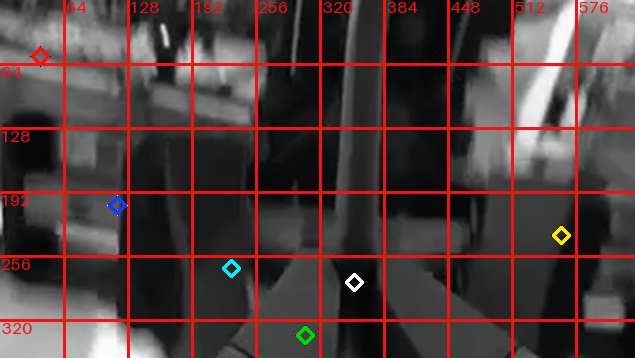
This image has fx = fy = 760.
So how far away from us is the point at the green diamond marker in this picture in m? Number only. 0.077
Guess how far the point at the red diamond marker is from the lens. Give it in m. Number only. 1.651
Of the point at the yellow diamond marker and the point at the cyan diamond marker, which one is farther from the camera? point at the yellow diamond marker
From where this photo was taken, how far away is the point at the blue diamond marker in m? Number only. 0.195
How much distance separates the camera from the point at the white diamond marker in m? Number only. 0.096
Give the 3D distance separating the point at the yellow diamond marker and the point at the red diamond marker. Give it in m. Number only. 1.636
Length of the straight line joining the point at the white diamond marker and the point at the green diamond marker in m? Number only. 0.020
